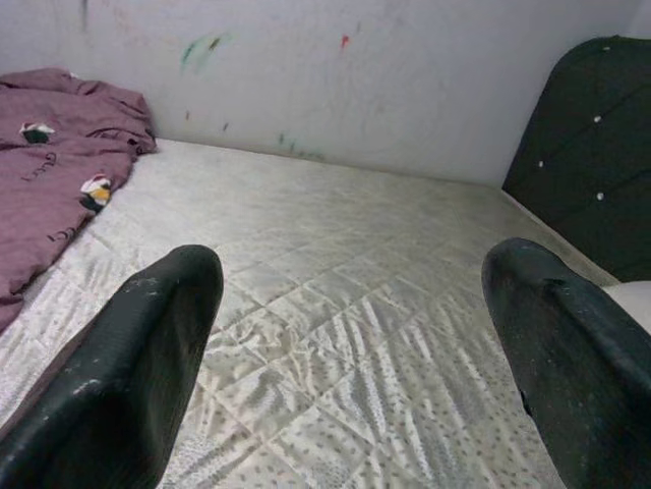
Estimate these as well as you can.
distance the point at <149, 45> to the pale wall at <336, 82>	548 millimeters
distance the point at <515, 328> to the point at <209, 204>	947 millimeters
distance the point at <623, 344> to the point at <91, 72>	1426 millimeters
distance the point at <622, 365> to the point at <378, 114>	1372 millimeters
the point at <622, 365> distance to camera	60 millimeters
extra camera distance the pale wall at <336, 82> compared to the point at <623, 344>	1227 millimeters
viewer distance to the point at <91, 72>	1180 millimeters
